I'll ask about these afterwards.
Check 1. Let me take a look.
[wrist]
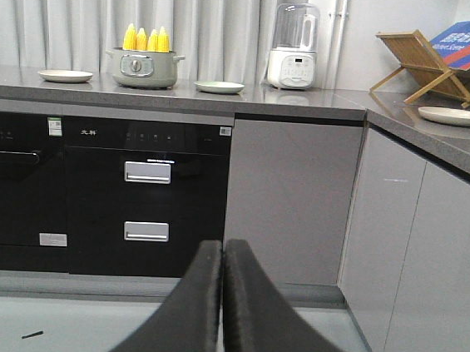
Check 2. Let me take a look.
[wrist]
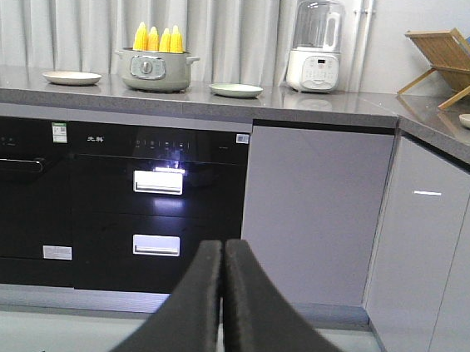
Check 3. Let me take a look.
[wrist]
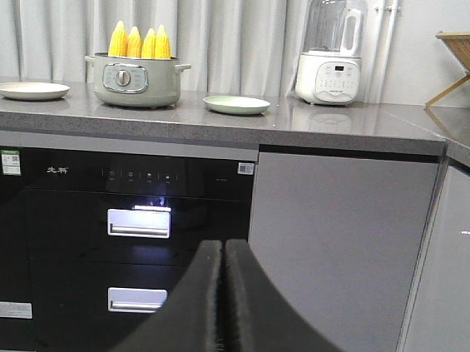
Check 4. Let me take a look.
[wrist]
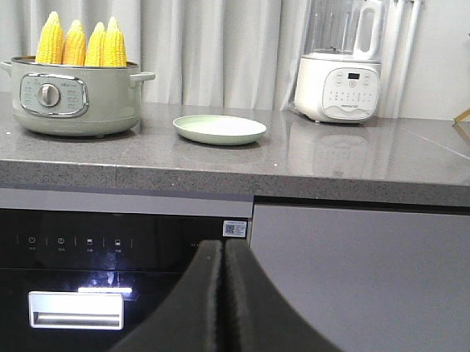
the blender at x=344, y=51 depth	112 centimeters
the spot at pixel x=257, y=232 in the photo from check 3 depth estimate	111 centimeters
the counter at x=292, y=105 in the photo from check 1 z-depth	142 centimeters
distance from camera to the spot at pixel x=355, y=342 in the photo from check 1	152 centimeters
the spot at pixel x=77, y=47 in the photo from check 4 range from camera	87 centimeters
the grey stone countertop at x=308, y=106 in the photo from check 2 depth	138 centimeters
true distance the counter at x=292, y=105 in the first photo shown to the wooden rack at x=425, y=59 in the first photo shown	62 centimeters
